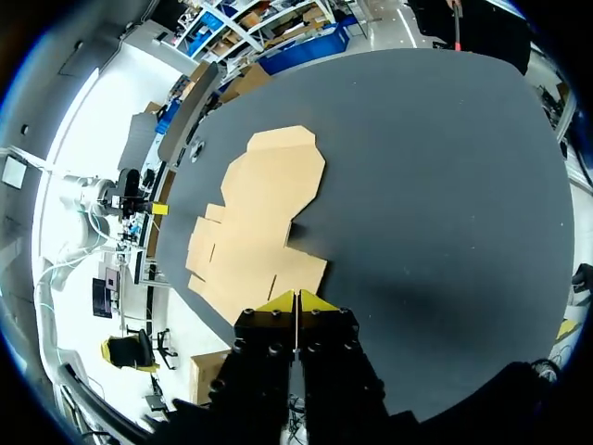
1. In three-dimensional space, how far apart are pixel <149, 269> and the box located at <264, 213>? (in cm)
Just about 309.1 centimeters.
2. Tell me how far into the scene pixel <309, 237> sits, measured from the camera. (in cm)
Around 27.6 centimeters.
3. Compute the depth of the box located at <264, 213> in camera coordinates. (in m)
About 0.339 meters.
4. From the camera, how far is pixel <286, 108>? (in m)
About 0.395 meters.
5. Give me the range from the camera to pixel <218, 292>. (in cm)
36.1 centimeters or so.
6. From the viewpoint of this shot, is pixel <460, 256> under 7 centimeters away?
no
